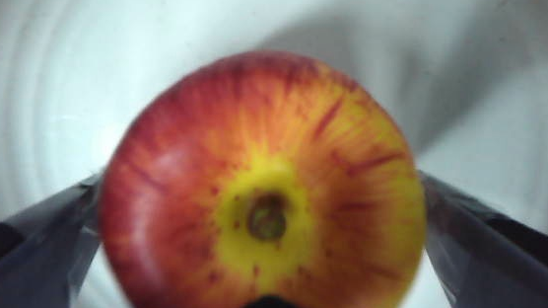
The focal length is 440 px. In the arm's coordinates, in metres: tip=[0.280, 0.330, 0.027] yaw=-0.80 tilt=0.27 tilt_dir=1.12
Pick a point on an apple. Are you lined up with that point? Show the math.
Apple: pixel (264, 192)
Spot straight below the gripper: (262, 183)
Gap right in the picture ≈ 0.005 m
Gap up in the picture ≈ 0.015 m (measured parallel to the ground, though from here the point appears below the landing spot)
Picture right, in the arm's axes = (cos(yaw), sin(yaw)) = (cos(-0.80), sin(-0.80)) = (0.697, -0.717)
Picture up, in the arm's axes = (-sin(yaw), cos(yaw)) = (0.717, 0.697)
Move = gap right × picture right + gap up × picture up = 0.005 × (0.697, -0.717) + 0.015 × (0.717, 0.697) = (0.014, 0.007) m
Goal = tip + move = (0.280, 0.330) + (0.014, 0.007) = (0.294, 0.337) m
Length of the move = √(0.014² + 0.007²) = 0.016 m
Lined up (within 0.02 m)? 0.016 < 0.02, so yes
